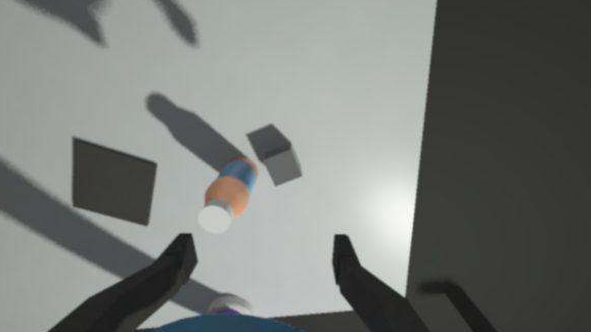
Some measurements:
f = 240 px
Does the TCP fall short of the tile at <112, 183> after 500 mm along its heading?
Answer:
no
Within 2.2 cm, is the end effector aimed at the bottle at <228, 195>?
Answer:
no
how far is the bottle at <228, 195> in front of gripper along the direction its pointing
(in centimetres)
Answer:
About 9.5 cm, forward only.
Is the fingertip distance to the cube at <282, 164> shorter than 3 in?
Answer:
no
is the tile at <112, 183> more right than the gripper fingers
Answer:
no
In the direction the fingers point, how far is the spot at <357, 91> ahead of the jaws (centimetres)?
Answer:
Around 21.2 cm to go.
